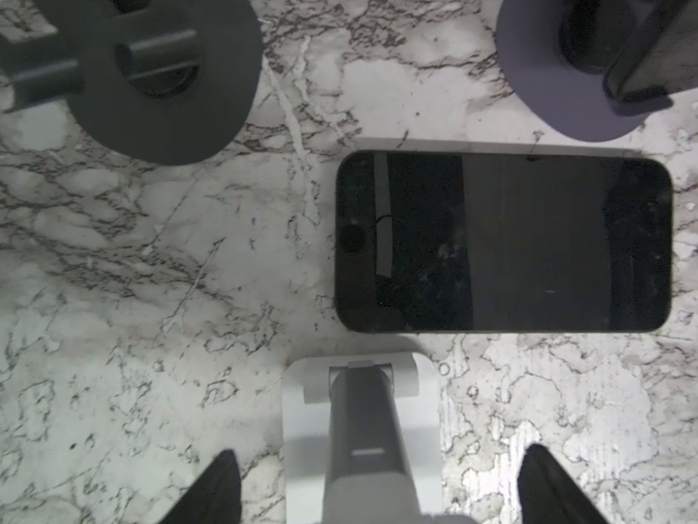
Which side should I shove the phone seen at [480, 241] from, left or right, so it slides out of the frame across the closer side edge? left
To bring the phone to the middle of the view, should the image content be dragged left or right? left
Rotating the image by a half turn, which half holds the black stand seen at [149, 57], right or left? right
